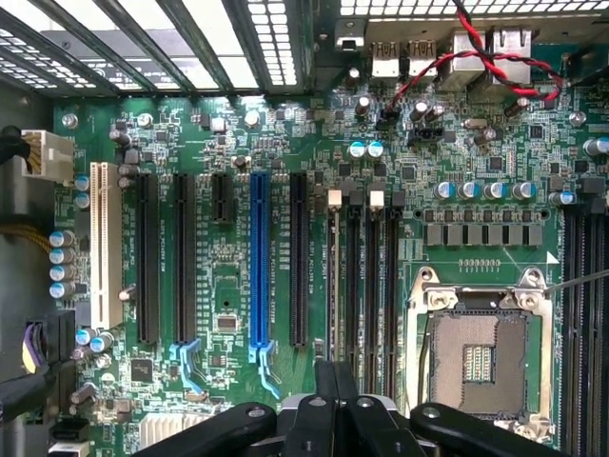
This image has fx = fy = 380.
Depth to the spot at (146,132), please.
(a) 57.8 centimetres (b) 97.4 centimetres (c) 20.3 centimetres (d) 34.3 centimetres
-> (c)
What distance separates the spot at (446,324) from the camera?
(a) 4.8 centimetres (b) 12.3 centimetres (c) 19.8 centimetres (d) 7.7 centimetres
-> (c)
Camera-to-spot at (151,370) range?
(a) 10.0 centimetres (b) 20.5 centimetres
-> (b)
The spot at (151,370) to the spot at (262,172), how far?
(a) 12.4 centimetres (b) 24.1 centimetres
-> (a)
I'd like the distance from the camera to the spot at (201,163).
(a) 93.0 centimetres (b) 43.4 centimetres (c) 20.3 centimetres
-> (c)
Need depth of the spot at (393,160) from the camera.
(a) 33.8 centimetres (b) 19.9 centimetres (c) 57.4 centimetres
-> (b)
